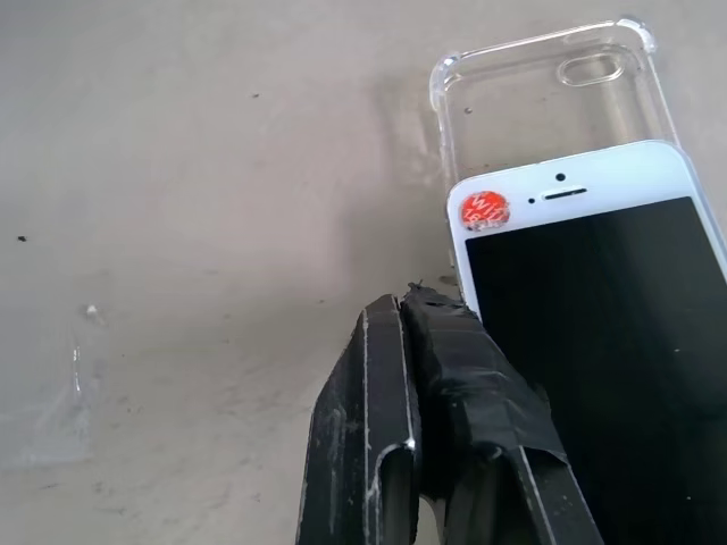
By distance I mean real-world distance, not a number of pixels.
Query: Find the distance between pixel [593, 44] and pixel [122, 365].
Result: Approx. 16.2 cm
Query: Estimate the distance between the camera and pixel [333, 284].
Result: Approx. 12.2 cm
Query: Distance of pixel [219, 167] from the lens?
Result: Approx. 14.0 cm
Query: Estimate how far from the lens pixel [615, 151] is.
Result: Approx. 11.6 cm
Query: distance pixel [333, 284] and pixel [102, 336]
Result: Approx. 7.0 cm
Query: Compute the depth of pixel [122, 365] in camera coordinates.
Result: Approx. 12.5 cm
